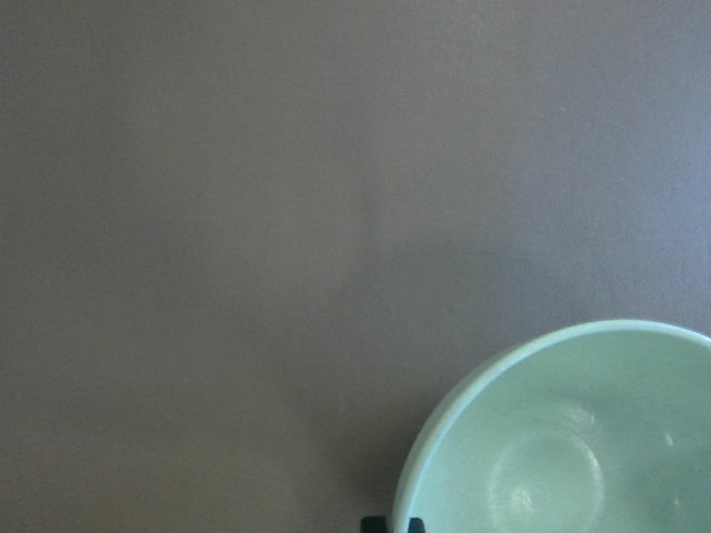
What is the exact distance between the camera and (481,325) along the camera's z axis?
0.680ft

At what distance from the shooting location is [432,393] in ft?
0.67

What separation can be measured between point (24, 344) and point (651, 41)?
0.916 feet

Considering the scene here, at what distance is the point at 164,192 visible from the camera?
0.19 metres

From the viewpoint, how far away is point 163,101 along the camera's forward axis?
7.59 inches

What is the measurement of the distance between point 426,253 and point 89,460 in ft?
0.48

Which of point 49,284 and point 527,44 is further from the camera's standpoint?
point 527,44

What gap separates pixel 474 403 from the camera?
182 mm

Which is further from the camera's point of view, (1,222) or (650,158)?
(650,158)

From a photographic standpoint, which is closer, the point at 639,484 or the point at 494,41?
the point at 639,484

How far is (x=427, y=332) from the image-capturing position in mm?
204

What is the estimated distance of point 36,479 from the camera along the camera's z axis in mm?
182

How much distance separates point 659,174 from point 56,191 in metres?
0.24

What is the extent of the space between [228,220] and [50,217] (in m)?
0.06

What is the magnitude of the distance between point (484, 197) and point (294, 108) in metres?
0.08

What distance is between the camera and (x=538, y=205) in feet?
0.70

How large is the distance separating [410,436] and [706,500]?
104mm

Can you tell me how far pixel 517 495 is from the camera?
0.623 feet

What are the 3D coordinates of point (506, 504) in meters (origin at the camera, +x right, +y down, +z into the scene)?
(0.055, 0.086, 0.189)

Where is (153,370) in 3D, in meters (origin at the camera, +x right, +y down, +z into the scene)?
(-0.074, 0.037, 0.188)

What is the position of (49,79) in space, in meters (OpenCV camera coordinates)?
(-0.112, -0.069, 0.187)
